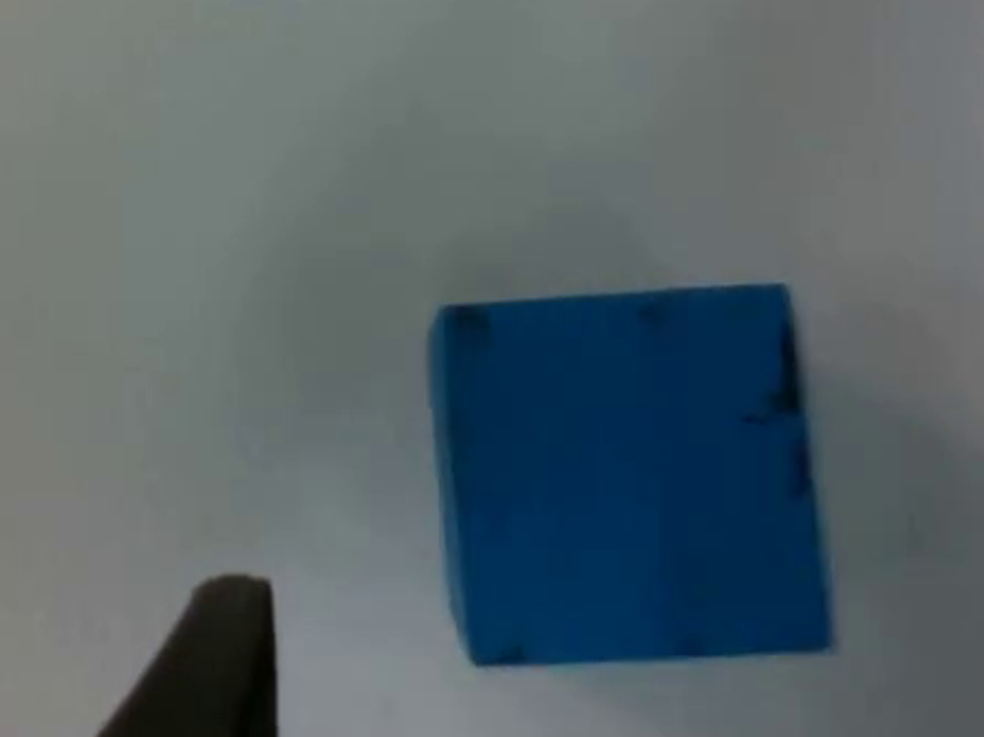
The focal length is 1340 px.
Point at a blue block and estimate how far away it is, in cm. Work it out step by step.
Position in the image: (632, 519)
Opposite edges: (616, 296), (641, 657)
Apparent size = sqrt((641 - 616)**2 + (657 - 296)**2) = 362 px
Physical size ~ 4.9 cm
Distance = focal length * physical size / apparent size = 1340 * 4.9 / 362 = 18.1 cm
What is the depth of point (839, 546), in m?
0.231
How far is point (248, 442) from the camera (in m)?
0.235
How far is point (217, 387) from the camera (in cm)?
23.6
